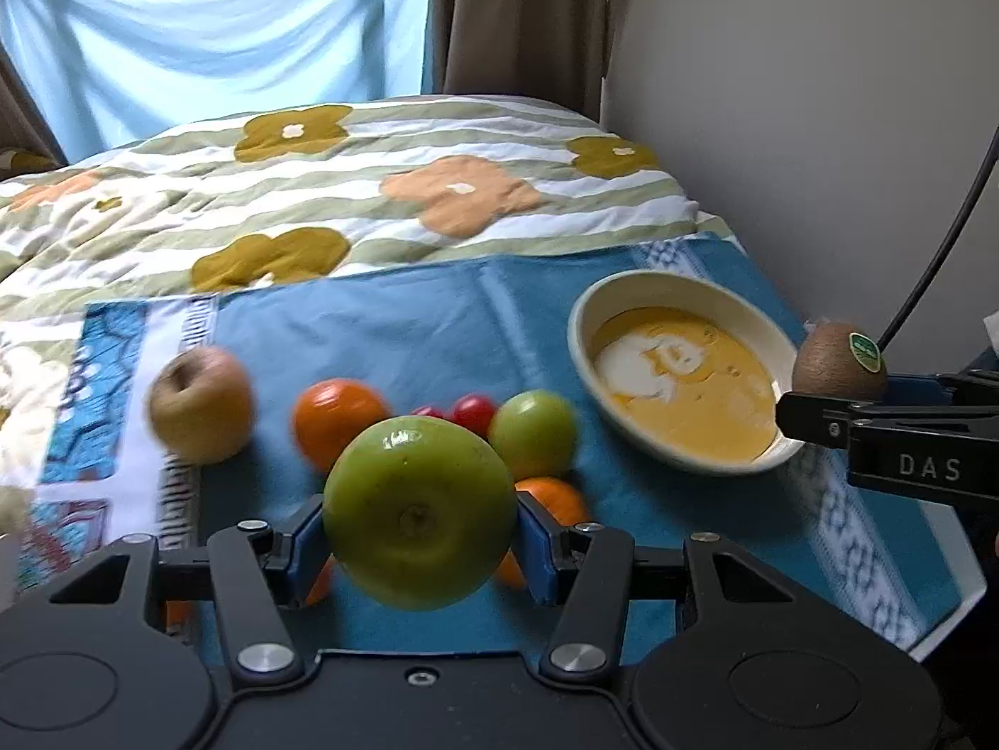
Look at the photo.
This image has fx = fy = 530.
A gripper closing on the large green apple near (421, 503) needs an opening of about five centimetres.
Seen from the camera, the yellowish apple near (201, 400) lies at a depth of twenty-nine centimetres.
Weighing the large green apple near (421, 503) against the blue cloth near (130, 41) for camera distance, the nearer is the large green apple.
